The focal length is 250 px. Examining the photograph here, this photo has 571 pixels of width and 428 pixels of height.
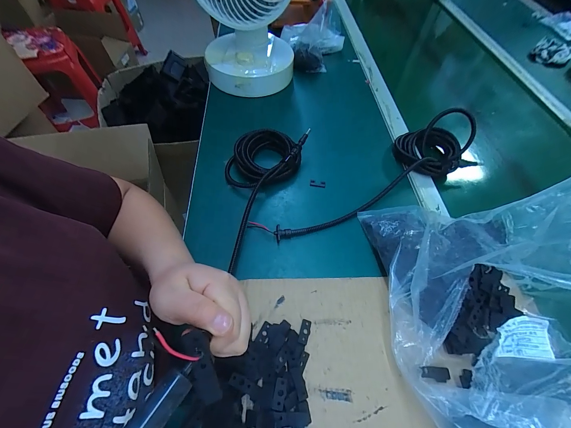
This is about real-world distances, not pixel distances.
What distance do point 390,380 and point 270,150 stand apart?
1.366 ft

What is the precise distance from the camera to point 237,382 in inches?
10.63

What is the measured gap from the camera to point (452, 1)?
3.223 feet

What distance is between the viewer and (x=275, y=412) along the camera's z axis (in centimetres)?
26.3

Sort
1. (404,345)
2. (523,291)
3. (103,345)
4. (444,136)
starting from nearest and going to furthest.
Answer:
(103,345) < (404,345) < (523,291) < (444,136)

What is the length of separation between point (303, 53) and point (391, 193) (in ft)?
1.440

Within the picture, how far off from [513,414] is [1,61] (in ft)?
5.647

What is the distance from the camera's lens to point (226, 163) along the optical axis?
48.4 cm

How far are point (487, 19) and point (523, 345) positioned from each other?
1214mm

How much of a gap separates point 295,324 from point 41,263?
0.262 metres

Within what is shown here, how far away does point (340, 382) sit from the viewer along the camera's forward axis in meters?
0.296

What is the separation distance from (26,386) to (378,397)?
1.040ft

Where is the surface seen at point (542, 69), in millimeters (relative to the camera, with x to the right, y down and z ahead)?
(757, -428, 743)

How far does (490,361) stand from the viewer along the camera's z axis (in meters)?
0.247

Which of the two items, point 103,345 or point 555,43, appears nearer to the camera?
point 103,345

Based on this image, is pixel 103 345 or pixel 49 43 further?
pixel 49 43

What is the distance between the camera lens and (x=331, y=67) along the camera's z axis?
0.693m

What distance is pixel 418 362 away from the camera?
29.0 cm

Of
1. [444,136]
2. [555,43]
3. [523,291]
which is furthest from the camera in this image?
[555,43]

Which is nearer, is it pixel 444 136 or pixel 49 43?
pixel 444 136

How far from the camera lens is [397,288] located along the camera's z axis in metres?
0.326

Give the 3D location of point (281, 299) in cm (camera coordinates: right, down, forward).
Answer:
(-0.6, 11.7, 34.5)

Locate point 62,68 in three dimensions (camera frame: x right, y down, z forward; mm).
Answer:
(-1111, -727, 1256)
